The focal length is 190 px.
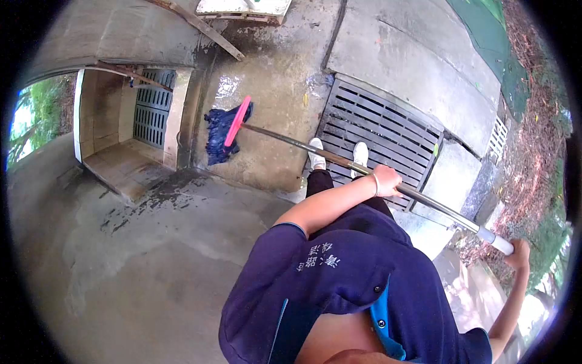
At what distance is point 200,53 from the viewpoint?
2.842 ft

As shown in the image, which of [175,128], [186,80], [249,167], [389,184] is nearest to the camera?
[389,184]

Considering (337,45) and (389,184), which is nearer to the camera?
(389,184)

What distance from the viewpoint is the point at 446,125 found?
98.9 centimetres

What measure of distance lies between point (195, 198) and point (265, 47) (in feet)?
3.526

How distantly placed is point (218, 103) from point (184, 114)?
262 mm

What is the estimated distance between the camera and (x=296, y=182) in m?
1.368

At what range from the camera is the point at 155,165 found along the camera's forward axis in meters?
1.129

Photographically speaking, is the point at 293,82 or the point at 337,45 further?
the point at 293,82

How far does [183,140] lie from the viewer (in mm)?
1136

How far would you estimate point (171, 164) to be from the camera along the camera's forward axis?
1.131 metres

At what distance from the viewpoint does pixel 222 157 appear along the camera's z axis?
4.277 ft

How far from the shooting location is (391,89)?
0.966 metres

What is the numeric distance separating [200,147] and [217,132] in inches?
8.66

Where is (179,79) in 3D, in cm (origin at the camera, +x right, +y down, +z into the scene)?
(-71.6, -64.7, 88.5)

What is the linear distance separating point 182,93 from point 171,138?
1.017ft

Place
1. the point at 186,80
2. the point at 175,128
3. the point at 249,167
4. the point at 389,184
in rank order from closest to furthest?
the point at 389,184 < the point at 186,80 < the point at 175,128 < the point at 249,167

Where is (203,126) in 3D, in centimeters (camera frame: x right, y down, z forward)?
(-66.8, -40.9, 122.7)

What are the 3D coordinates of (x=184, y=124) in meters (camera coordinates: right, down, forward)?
(-0.741, -0.388, 1.072)

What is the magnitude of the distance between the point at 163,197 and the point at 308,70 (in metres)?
1.196

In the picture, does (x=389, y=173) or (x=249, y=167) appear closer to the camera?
(x=389, y=173)

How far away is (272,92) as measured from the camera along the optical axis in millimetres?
1118

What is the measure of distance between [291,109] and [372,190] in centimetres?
90.2
